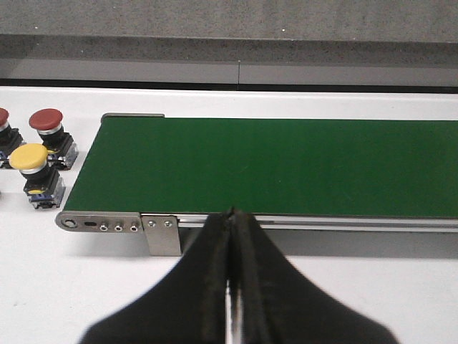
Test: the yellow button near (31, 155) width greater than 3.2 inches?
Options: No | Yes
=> No
